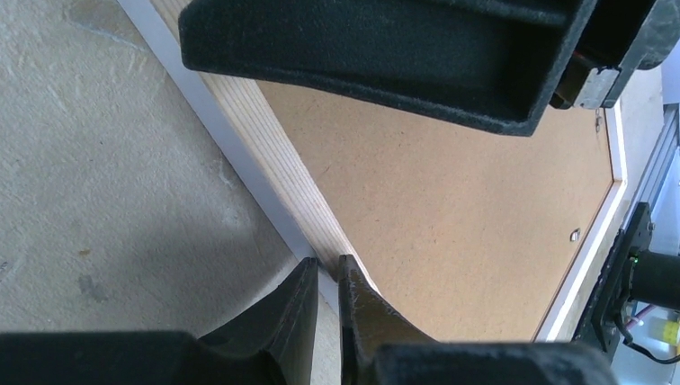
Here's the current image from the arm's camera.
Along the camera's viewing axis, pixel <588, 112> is 33.4 cm out.
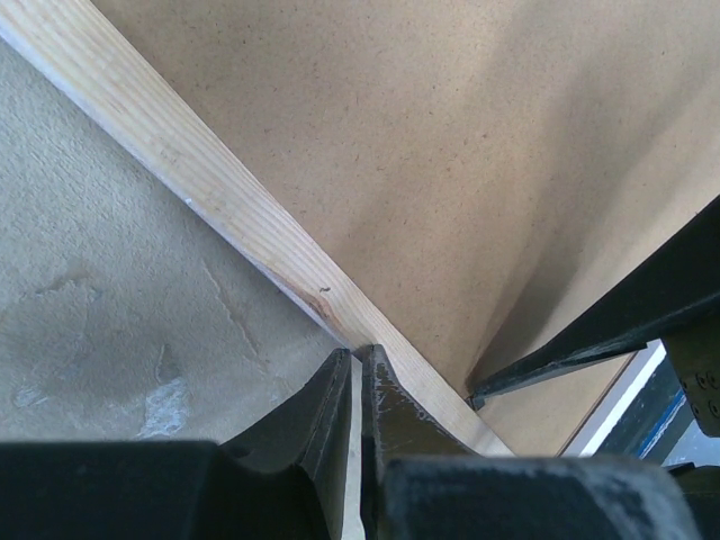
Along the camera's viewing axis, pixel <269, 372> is 15.7 cm out.
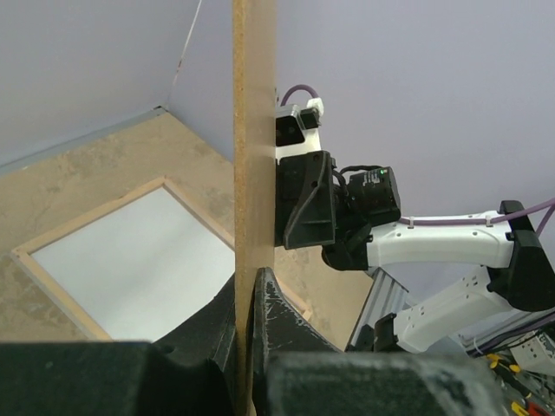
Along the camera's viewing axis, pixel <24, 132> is 67.9 cm out.
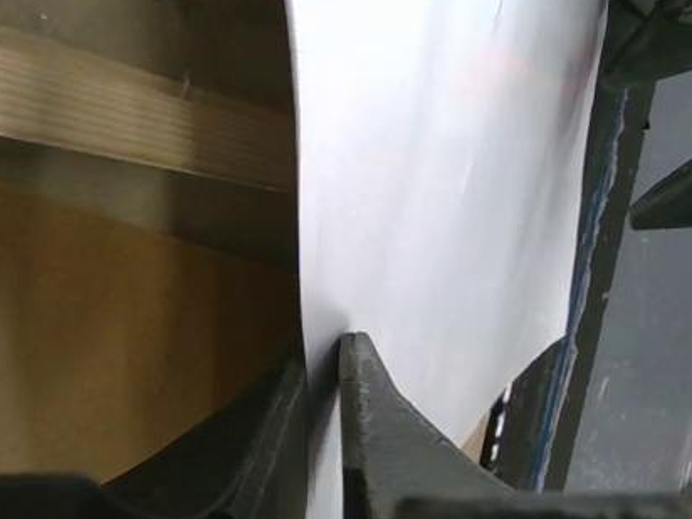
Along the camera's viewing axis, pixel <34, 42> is 14.1 cm out.
